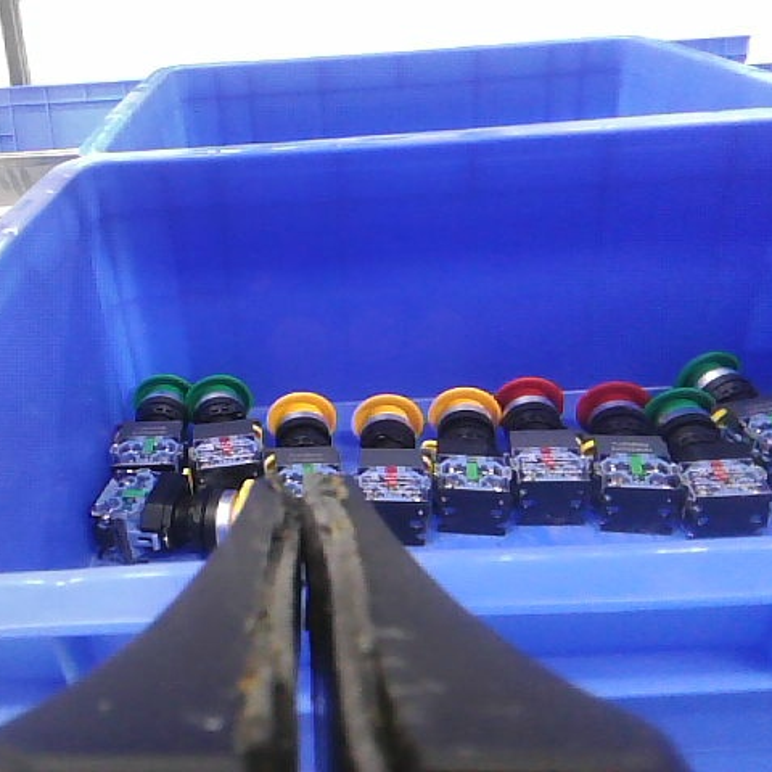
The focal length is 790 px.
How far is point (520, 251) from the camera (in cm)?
43.7
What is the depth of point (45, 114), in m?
1.471
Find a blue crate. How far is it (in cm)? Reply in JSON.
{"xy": [213, 105], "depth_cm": 73.1}
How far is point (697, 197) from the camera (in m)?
0.425
